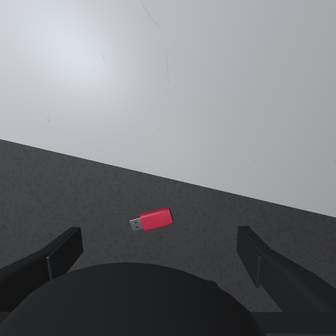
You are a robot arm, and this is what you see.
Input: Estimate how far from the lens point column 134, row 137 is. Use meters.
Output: roughly 0.169 meters
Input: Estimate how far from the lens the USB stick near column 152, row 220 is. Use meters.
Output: roughly 0.171 meters
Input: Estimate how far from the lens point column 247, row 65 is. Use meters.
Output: roughly 0.153 meters
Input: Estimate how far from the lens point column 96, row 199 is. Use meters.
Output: roughly 0.181 meters
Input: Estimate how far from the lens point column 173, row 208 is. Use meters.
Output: roughly 0.178 meters
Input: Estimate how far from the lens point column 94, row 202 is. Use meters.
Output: roughly 0.181 meters
